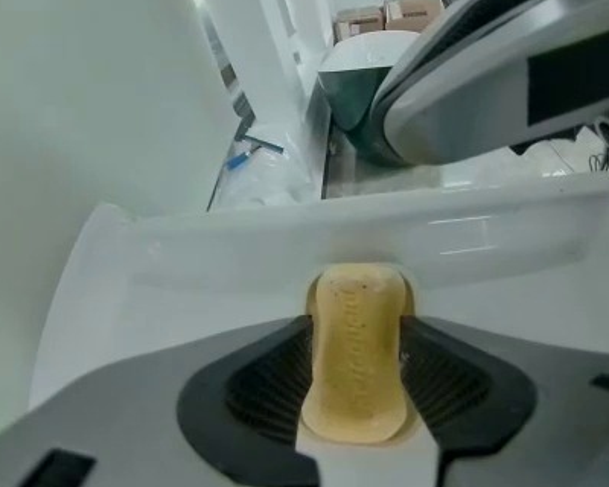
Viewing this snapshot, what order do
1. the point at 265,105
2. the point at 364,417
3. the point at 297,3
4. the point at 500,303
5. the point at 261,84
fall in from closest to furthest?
1. the point at 364,417
2. the point at 500,303
3. the point at 261,84
4. the point at 265,105
5. the point at 297,3

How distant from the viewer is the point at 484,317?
0.12 meters

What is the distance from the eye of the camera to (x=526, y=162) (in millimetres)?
950

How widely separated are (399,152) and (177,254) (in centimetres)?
21.1

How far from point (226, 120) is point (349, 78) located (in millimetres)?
511

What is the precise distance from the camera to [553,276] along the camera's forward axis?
103 mm

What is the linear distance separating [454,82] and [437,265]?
0.413 feet

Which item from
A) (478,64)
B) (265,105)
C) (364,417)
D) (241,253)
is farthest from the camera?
(265,105)

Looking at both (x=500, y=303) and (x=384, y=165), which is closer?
(x=500, y=303)

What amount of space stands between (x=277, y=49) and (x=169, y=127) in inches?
20.19

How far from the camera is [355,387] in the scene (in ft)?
0.29

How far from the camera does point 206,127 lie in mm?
722

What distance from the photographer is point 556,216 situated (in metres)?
0.11

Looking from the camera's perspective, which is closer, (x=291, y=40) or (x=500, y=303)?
(x=500, y=303)

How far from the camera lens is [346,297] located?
0.293ft

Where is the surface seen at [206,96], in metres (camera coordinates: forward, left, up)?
(0.706, 0.371, 0.500)

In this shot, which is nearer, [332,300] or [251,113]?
[332,300]

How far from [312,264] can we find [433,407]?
0.11 meters

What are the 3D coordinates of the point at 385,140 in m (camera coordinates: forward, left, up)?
(0.059, -0.023, 0.030)

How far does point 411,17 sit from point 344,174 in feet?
6.15

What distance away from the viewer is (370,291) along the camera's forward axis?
8.8 centimetres

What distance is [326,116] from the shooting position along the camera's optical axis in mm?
1377

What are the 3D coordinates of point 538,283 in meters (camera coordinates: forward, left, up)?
(0.107, -0.154, -0.035)
